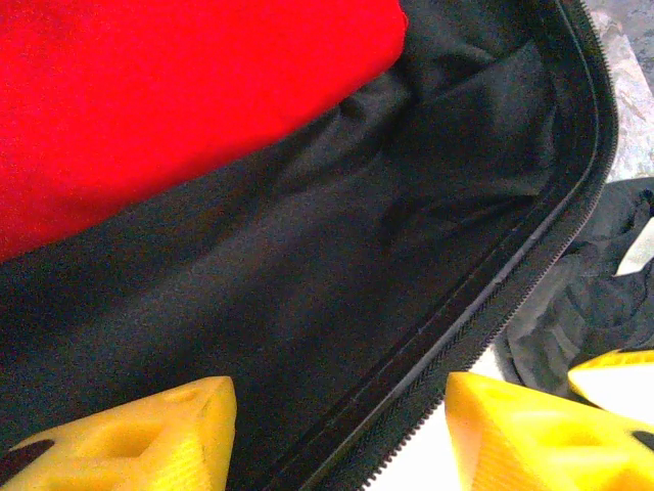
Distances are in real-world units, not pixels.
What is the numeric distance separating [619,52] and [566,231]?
402 mm

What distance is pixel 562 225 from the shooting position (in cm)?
14.6

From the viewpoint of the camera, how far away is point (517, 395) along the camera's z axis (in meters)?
0.076

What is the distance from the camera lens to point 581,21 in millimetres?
167

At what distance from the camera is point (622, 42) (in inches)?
16.70

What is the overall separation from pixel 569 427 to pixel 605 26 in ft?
1.607

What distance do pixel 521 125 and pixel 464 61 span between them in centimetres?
3.9

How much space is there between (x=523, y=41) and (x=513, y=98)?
0.028m

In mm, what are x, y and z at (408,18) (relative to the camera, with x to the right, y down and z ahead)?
(34, -103, 180)

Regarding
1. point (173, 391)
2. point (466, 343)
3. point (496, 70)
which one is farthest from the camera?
point (496, 70)

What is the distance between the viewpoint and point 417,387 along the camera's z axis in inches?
4.04

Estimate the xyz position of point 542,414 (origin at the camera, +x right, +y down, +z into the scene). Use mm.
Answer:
(36, 29, 69)

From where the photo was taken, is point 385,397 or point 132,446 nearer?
point 132,446

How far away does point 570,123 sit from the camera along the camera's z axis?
173mm

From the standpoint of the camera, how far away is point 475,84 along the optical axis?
174mm

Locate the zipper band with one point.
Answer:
(511, 286)

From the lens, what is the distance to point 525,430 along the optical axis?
0.216 feet

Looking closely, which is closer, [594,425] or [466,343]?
[594,425]
